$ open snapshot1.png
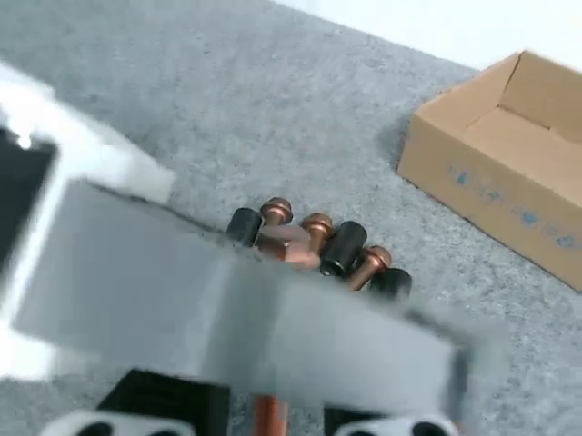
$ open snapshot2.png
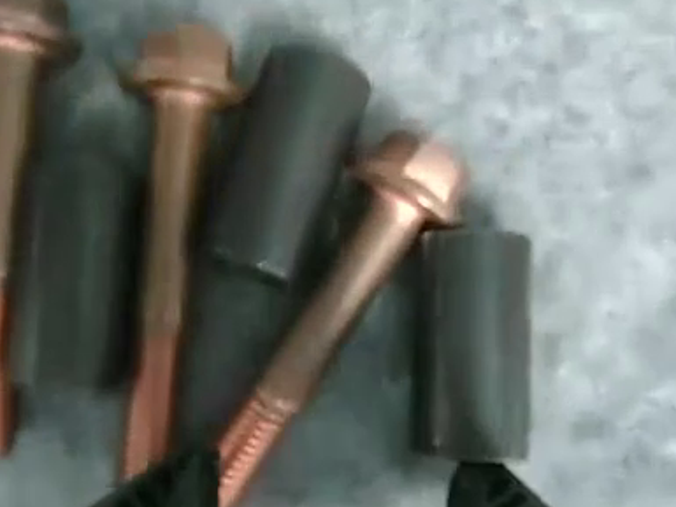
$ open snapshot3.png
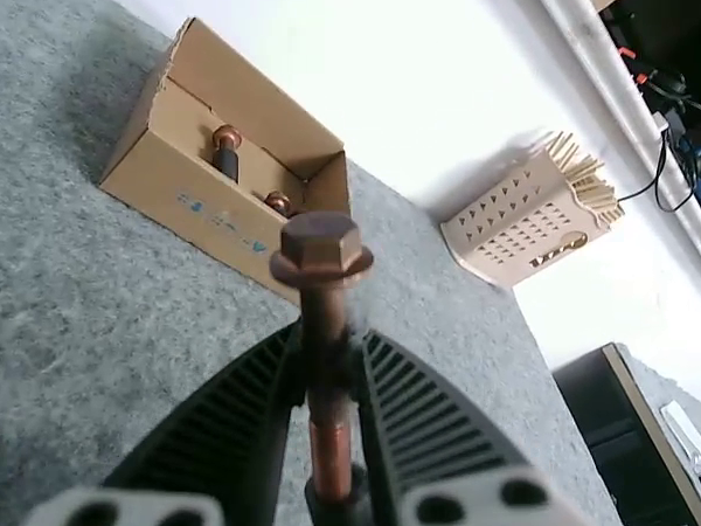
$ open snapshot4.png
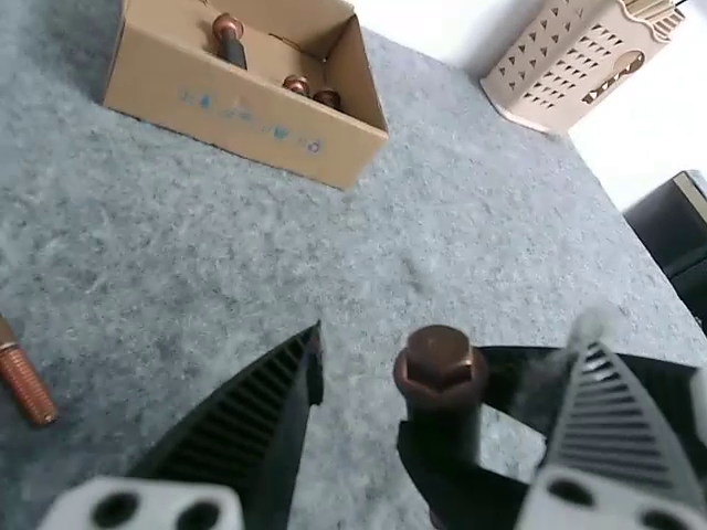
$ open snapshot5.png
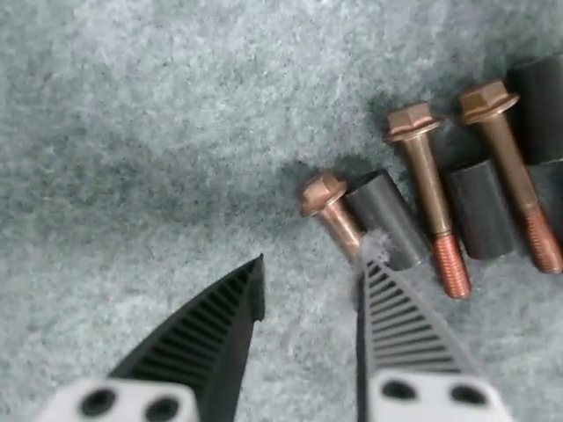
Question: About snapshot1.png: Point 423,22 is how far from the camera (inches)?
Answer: 16.3 in

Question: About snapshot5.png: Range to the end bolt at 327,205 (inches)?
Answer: 5.3 in

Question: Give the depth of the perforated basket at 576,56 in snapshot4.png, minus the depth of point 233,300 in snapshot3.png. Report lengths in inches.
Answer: 9.6 in

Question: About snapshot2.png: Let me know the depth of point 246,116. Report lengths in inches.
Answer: 4.7 in

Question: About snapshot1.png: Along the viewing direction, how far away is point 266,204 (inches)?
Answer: 9.7 in

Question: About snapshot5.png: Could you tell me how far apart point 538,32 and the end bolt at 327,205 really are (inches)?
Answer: 3.7 in

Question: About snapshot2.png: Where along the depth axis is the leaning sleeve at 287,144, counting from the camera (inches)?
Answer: 4.6 in

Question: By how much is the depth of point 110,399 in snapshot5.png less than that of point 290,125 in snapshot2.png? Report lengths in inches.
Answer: 1.8 in

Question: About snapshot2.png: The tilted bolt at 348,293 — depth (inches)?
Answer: 4.7 in

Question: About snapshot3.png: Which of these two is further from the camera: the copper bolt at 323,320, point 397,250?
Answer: point 397,250

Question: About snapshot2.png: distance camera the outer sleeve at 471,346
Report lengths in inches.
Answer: 4.5 in

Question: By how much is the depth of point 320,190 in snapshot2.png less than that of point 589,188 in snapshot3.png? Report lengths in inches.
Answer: 20.2 in

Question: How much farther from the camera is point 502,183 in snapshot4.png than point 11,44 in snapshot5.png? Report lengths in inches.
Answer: 12.6 in

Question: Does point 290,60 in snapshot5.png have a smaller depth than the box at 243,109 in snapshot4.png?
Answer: yes

